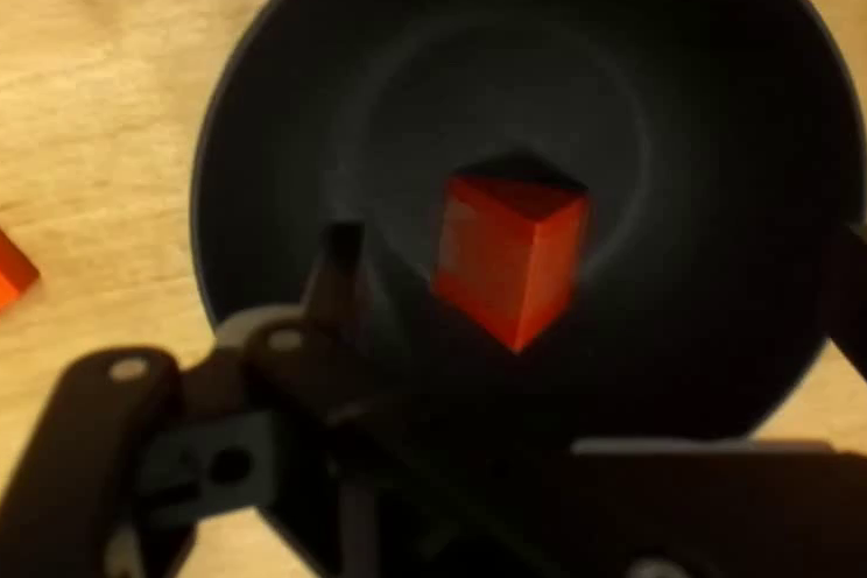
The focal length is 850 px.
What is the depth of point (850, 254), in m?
0.15
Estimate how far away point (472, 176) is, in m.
0.27
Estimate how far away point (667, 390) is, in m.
0.26
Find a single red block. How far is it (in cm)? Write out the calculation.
Pixel: (508, 261)
Opposite edges: (496, 339), (520, 181)
Apparent span = sqrt((520 - 496)**2 + (339 - 181)**2) = 160 px
Real span ~ 5.0 cm
Depth = focal length * real span / apparent span = 850 * 5.0 / 160 = 26.6 cm
